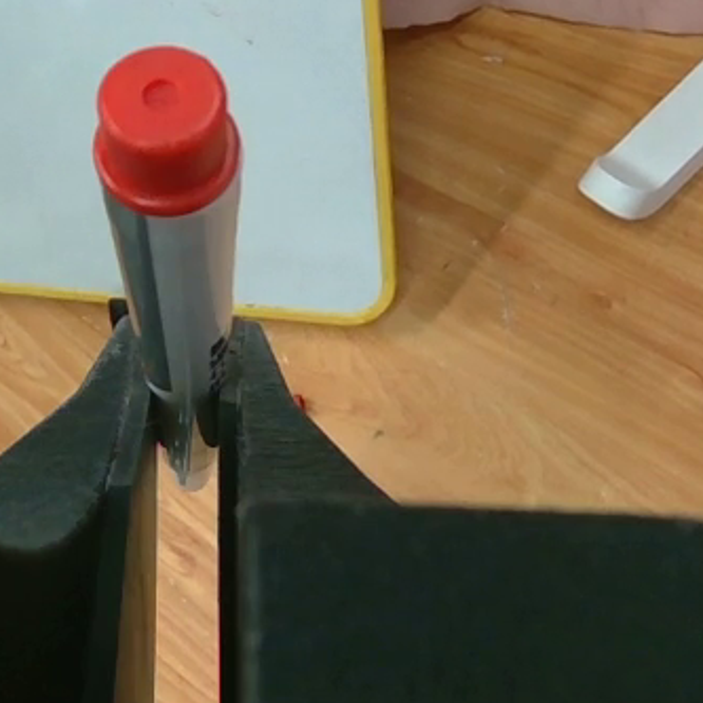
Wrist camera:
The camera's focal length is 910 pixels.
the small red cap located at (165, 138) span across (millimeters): 11
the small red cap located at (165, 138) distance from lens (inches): 3
